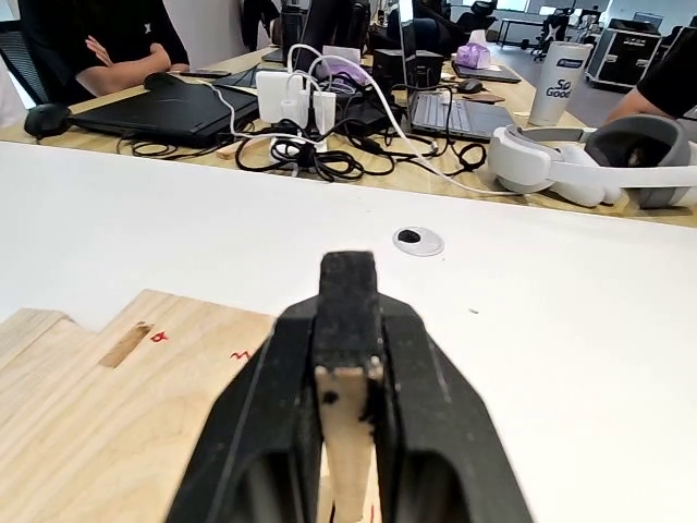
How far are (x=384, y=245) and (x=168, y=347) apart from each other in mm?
232

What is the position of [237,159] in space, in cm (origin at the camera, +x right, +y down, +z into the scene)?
(-17.0, -18.7, 50.9)

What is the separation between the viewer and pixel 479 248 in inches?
14.52

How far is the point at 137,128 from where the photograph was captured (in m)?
0.554

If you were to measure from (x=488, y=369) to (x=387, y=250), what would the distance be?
0.525ft

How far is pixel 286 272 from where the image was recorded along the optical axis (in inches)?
12.51

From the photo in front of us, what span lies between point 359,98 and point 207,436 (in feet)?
2.686

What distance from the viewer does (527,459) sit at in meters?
0.201

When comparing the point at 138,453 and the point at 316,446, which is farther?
the point at 138,453

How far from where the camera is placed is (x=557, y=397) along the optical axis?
0.234 meters

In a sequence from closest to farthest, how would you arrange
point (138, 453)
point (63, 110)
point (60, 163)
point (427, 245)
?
point (138, 453) → point (427, 245) → point (60, 163) → point (63, 110)

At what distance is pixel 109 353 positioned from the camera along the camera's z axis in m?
0.205

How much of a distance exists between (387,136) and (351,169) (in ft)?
0.677

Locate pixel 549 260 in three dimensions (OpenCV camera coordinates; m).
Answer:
(0.219, -0.022, 0.360)

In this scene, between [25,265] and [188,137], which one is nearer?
[25,265]

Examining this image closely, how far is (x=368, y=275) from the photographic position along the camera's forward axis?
3.13 inches

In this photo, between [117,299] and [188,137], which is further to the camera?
[188,137]

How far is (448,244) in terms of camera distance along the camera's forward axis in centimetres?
37.2

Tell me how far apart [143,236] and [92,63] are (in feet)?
2.932

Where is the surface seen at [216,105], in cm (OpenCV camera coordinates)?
(-26.2, -35.0, 65.8)

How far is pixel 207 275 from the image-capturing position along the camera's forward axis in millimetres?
308

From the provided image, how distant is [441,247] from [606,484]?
23.8 centimetres

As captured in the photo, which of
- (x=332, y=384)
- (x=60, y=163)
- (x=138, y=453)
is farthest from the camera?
(x=60, y=163)
